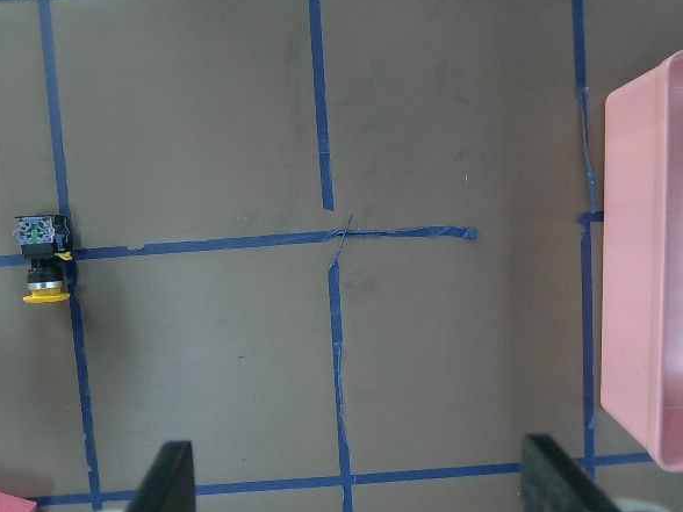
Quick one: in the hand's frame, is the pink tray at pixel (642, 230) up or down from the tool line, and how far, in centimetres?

5 cm up

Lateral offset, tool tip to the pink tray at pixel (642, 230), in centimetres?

25 cm to the right

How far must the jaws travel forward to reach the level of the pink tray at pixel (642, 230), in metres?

0.28 m

